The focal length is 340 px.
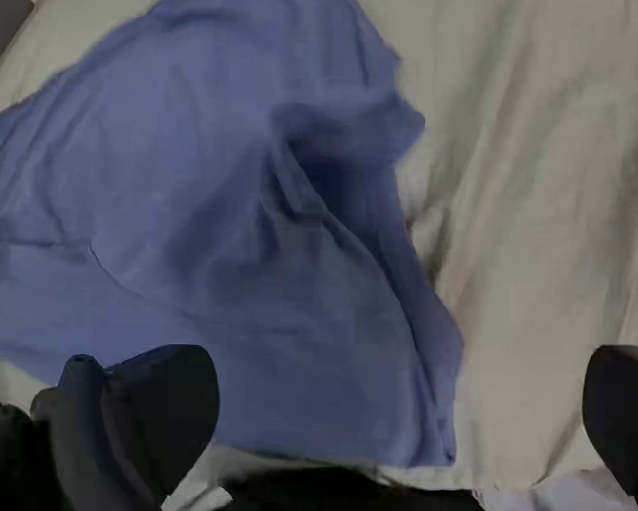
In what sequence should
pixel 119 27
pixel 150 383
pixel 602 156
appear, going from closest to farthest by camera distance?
pixel 150 383
pixel 602 156
pixel 119 27

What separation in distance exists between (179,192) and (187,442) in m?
0.178

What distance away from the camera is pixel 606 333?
0.135m

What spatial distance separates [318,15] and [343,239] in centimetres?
17.6

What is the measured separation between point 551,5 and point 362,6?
0.174 meters

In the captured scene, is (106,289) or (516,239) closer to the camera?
(516,239)

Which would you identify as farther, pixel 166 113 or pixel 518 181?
pixel 166 113

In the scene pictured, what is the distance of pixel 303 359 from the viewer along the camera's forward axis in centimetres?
20.2

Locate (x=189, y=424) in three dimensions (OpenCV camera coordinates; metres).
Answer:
(-0.041, 0.052, 0.093)

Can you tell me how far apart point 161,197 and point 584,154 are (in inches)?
11.54

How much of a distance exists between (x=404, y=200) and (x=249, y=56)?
0.161m

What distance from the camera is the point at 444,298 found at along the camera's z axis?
165 mm

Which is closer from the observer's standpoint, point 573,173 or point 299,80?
point 573,173

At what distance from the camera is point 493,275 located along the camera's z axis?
0.159 meters

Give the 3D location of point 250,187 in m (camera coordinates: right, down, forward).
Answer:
(-0.044, -0.041, 0.206)

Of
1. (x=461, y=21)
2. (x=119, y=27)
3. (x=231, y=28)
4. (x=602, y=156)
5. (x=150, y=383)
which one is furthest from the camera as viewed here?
(x=119, y=27)

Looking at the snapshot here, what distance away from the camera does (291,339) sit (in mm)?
208

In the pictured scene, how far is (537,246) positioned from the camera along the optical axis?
155mm

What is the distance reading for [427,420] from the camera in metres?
0.153

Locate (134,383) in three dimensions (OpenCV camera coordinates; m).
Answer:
(-0.048, 0.034, 0.077)

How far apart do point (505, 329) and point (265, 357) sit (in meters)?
0.144

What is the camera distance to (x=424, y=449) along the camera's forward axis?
0.153m

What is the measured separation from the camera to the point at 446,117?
18.9cm
